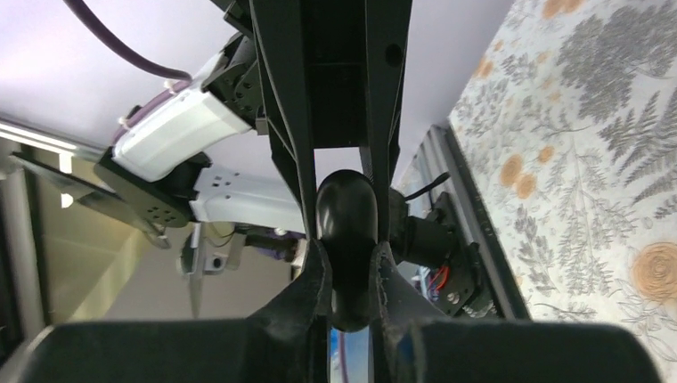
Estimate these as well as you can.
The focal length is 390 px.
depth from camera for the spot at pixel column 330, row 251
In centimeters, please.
Roughly 13.9 cm.

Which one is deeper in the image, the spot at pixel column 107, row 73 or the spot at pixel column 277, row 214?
The spot at pixel column 107, row 73.

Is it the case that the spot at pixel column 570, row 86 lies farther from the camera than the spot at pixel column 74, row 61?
No.

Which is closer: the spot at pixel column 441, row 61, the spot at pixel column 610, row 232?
The spot at pixel column 610, row 232.

